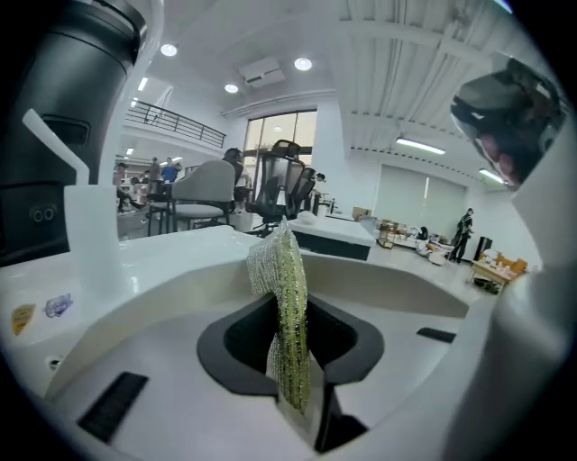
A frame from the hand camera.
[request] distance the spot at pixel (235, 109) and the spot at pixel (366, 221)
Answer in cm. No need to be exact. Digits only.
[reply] 682
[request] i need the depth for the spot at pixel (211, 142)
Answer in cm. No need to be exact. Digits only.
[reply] 511
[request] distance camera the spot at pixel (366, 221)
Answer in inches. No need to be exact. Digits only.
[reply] 147
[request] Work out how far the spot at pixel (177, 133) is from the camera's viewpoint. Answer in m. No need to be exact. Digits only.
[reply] 3.60
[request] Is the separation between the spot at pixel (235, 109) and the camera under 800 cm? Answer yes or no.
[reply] Yes.
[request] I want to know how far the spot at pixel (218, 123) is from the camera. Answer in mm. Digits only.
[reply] 4967
